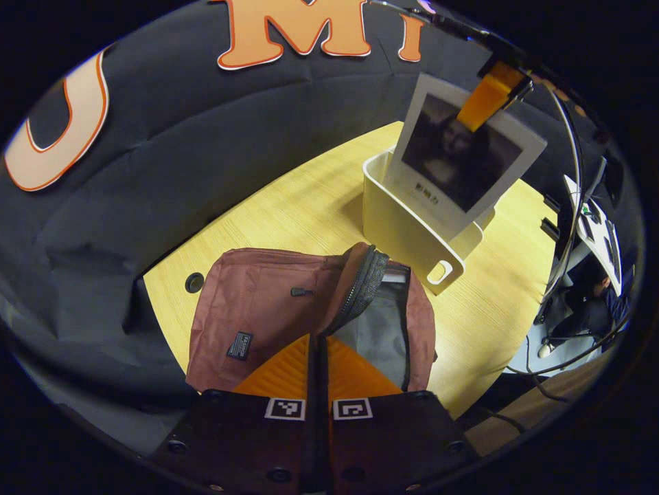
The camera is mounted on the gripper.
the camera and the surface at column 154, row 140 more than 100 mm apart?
Yep
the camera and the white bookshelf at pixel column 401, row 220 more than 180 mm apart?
Yep
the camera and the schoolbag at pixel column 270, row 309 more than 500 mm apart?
Nope
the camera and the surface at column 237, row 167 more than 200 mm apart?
Yep
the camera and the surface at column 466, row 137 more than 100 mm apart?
Yep
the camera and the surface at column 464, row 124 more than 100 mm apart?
Yep
